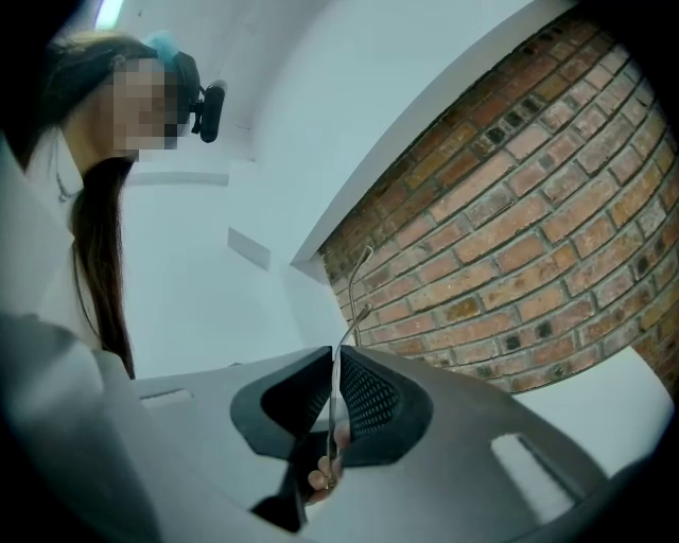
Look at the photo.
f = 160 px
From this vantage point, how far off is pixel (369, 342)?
0.567 m.
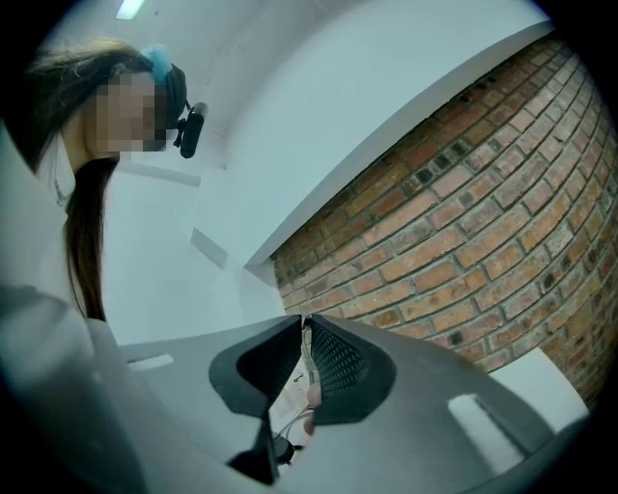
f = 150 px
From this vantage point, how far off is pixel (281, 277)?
0.706 m.
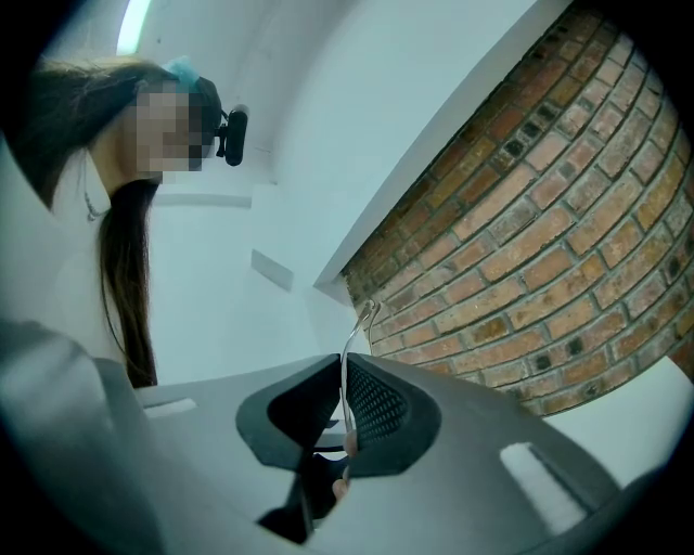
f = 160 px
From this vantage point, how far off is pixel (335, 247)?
0.513 m.
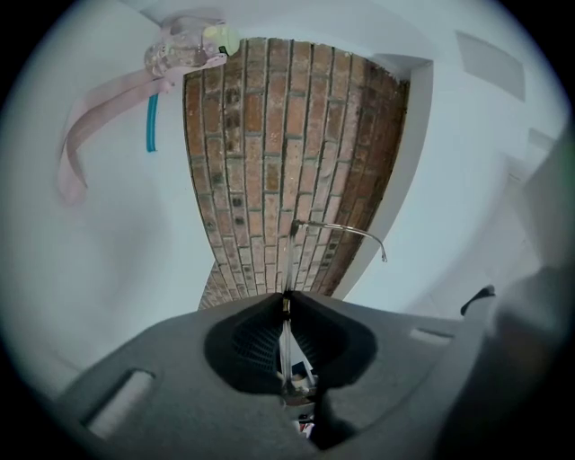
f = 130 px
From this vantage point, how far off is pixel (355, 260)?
0.645 m.
